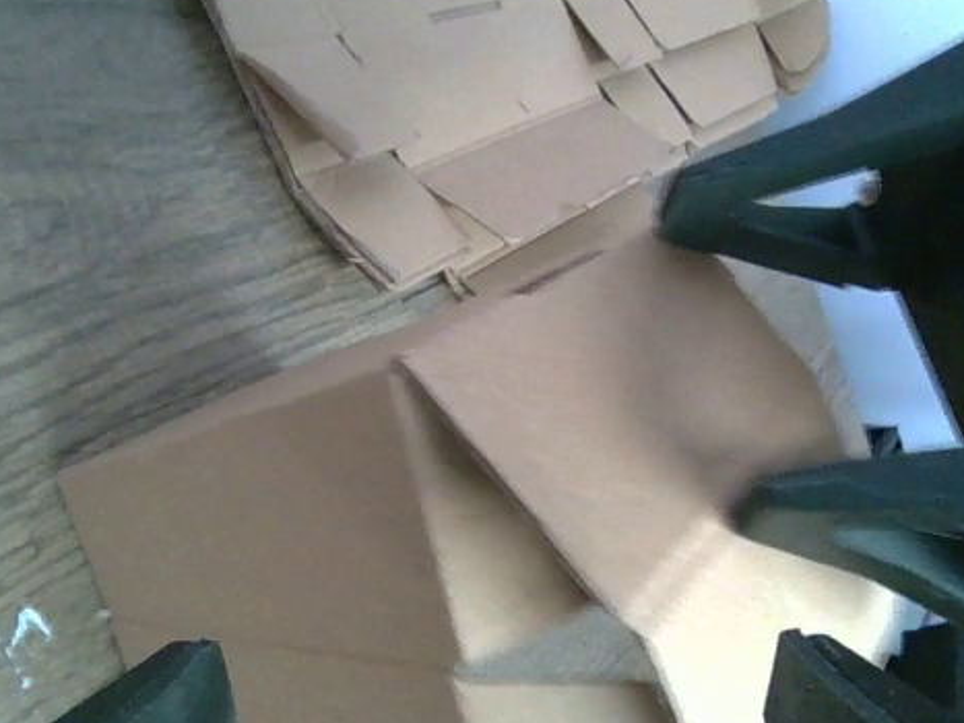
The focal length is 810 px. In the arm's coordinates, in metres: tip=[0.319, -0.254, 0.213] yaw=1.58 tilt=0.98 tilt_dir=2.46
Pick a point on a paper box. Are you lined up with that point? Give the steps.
Paper box: at (453, 548)
Going straight down, the gripper lands at: (29, 638)
Offset right in the picture ≈ 0.011 m
Offset up in the picture ≈ 0.017 m
Picture right, in the arm's axes = (cos(yaw), sin(yaw)) = (cos(1.58), sin(1.58)) = (-0.009, 1.000)
Picture up, in the arm's axes = (-sin(yaw), cos(yaw)) = (-1.000, -0.009)
Move = offset right × picture right + offset up × picture up = 0.011 × (-0.009, 1.000) + 0.017 × (-1.000, -0.009) = (-0.017, 0.011) m
New position = tip + move = (0.319, -0.254) + (-0.017, 0.011) = (0.302, -0.243) m
Distance to move = √((-0.017)² + 0.011²) = 0.02025 m
Lined up (within 0.02 m)? 0.02025 ≥ 0.02, so no
